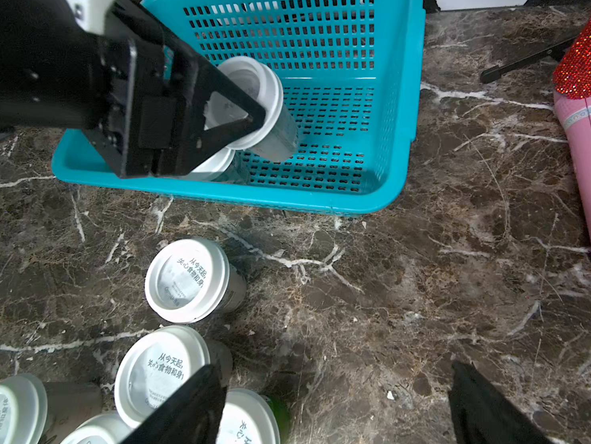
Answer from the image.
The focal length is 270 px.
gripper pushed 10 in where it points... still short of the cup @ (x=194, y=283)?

Nope.

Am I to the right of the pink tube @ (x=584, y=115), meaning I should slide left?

Nope.

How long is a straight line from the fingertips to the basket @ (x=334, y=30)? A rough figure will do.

About 36 cm.

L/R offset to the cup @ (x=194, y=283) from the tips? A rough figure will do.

13 cm left.

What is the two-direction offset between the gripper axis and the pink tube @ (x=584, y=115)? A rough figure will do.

25 cm right; 6 cm up.

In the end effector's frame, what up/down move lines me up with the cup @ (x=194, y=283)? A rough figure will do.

7 cm down.

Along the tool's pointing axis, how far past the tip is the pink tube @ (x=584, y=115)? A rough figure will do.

About 22 cm.

